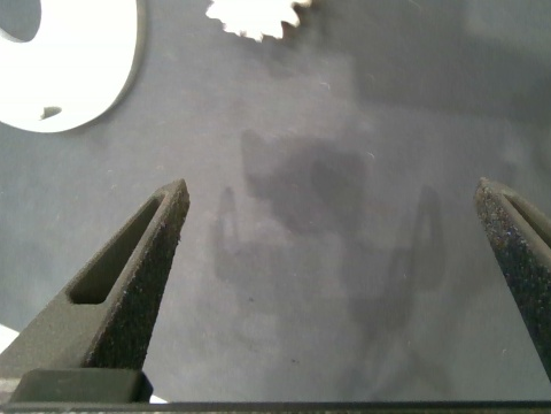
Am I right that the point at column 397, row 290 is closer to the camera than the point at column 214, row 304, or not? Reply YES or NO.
YES
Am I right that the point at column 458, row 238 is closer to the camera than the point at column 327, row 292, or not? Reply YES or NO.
YES
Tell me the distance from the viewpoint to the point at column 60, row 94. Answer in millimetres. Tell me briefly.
198 mm.
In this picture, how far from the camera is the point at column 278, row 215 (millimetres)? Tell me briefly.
Close to 207 mm.
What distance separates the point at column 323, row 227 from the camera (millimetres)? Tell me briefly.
Looks like 203 mm.
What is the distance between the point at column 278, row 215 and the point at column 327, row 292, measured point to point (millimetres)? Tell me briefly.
58 mm or so.
